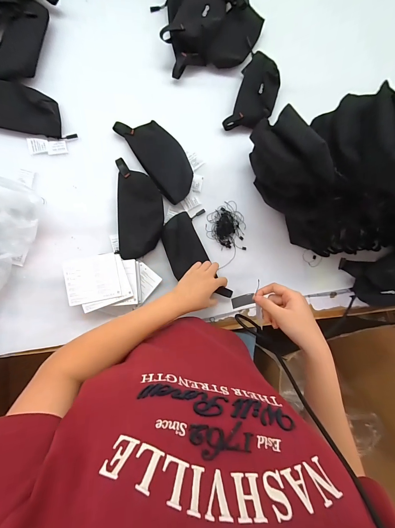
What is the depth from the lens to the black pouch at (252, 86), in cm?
59.9
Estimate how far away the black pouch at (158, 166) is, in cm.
56.2
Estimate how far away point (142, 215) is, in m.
0.526
